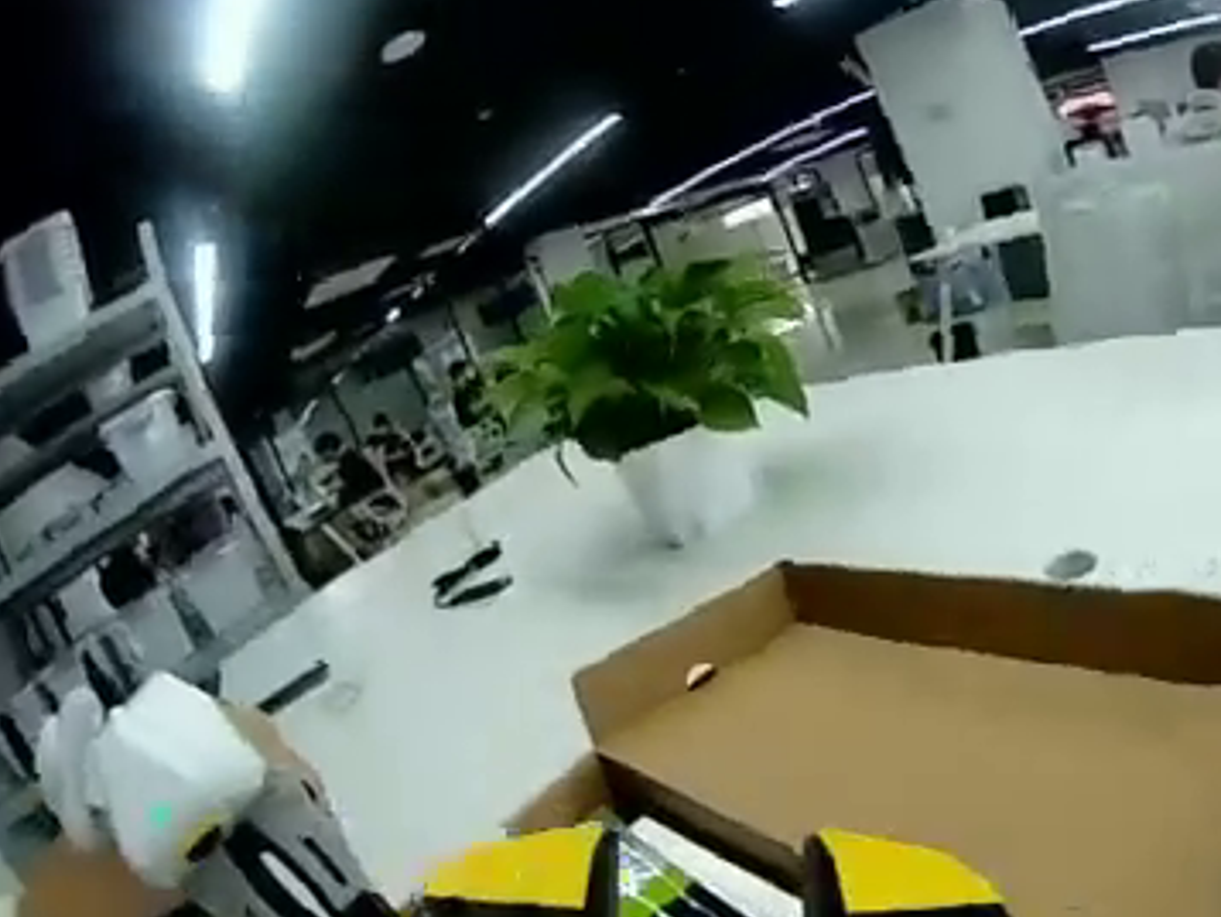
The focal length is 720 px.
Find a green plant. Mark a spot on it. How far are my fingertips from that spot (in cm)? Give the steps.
Where the fingertips would meet: at (748, 805), depth ≈ 12.8 cm
Green plant: at (665, 354), depth ≈ 72.4 cm
Ahead = object depth − fingertip depth = 72.4 − 12.8 = 59.6 cm
Right of the fingertips ≈ -3.5 cm
Down from the fingertips ≈ -21.6 cm
Distance = √(ahead² + right² + down²) = √(59.6² + (-3.5)² + (-21.6)²) = 63.5 cm
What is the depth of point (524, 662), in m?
0.714
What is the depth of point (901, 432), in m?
0.867
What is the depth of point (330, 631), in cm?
118.2
